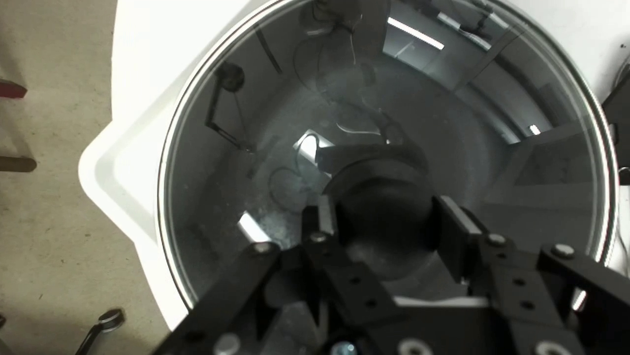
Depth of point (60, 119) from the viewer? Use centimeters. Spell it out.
one hundred six centimetres
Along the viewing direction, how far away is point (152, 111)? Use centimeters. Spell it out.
thirty-one centimetres
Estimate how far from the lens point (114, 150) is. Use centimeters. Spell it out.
thirty-one centimetres
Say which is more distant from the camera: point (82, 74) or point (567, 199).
point (82, 74)
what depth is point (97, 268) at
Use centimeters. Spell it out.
one hundred eleven centimetres
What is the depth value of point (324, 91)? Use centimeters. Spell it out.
twenty centimetres
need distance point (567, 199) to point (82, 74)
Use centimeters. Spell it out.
one hundred twenty-one centimetres
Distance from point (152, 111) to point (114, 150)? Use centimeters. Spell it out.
five centimetres
